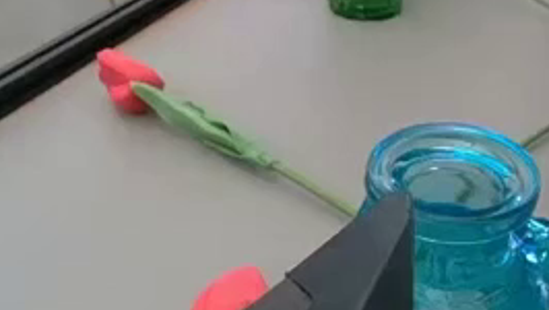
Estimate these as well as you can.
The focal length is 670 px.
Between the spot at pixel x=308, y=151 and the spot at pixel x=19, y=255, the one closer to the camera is the spot at pixel x=19, y=255.
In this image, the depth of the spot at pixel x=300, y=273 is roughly 3.1in.
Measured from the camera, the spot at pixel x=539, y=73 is 18.7in away.
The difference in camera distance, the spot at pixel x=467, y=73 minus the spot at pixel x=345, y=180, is 3.9in.
